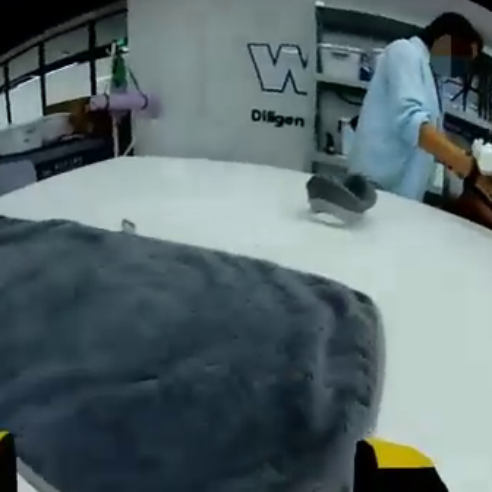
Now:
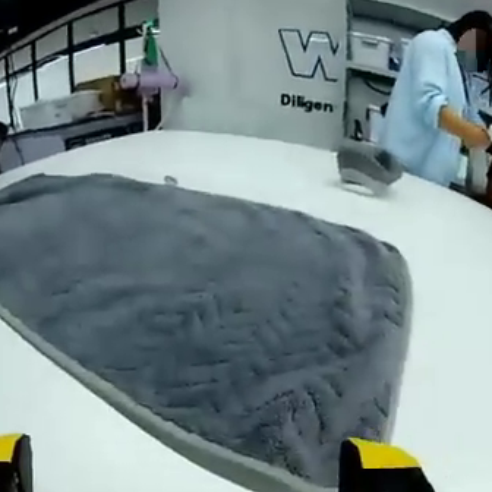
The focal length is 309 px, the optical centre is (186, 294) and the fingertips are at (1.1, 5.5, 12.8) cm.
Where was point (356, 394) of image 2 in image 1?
out of view
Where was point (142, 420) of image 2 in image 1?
out of view
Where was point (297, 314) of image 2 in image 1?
[252, 402]
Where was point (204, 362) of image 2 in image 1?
[154, 468]
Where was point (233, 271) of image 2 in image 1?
[186, 346]
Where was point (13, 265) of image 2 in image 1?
out of view
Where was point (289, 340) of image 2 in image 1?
[242, 438]
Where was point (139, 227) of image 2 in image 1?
[93, 290]
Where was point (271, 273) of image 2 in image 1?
[227, 347]
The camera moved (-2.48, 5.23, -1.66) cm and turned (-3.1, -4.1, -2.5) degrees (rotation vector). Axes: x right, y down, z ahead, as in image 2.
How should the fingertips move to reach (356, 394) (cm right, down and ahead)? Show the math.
Same point in image 1: out of view, so can't triangulate
Estimated depth ≈ 15.4 cm
Right of the camera ≈ 9.9 cm
Down from the camera ≈ 5.8 cm
Offset = (right, down, depth) − fingertips = (9.9, 5.8, 15.4) − (1.1, 5.5, 12.8) = (8.8, 0.3, 2.6) cm
Between the fingers? no
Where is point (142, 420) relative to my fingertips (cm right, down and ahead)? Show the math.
Same point in image 1: out of view, so can't triangulate
Estimated depth ≈ 15.9 cm
Right of the camera ≈ -2.4 cm
Down from the camera ≈ 7.0 cm
Offset = (right, down, depth) − fingertips = (-2.4, 7.0, 15.9) − (1.1, 5.5, 12.8) = (-3.5, 1.5, 3.1) cm
Between the fingers? no
